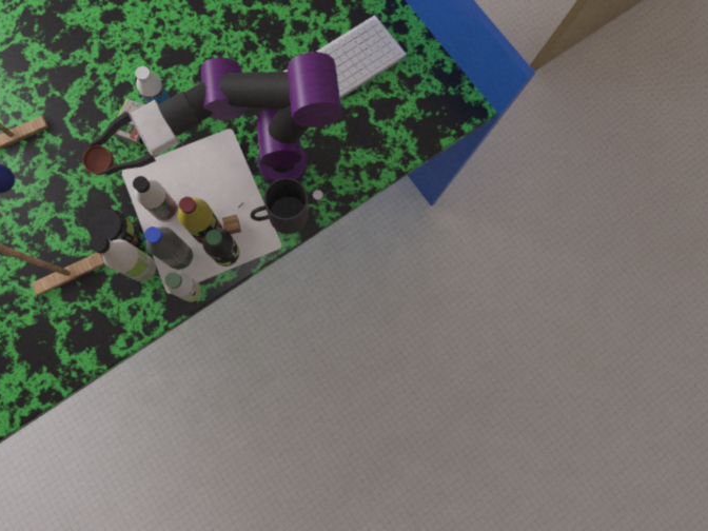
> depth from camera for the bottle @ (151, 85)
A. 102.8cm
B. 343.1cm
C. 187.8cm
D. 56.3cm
A
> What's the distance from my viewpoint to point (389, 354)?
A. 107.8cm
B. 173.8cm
B
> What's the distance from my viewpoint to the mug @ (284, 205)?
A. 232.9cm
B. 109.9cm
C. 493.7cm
B
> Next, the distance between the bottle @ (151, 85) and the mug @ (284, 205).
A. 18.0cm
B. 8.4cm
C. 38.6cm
C
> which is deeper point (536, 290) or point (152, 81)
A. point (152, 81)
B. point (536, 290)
B
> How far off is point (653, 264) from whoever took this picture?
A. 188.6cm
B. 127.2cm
A
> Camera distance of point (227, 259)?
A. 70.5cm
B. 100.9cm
B
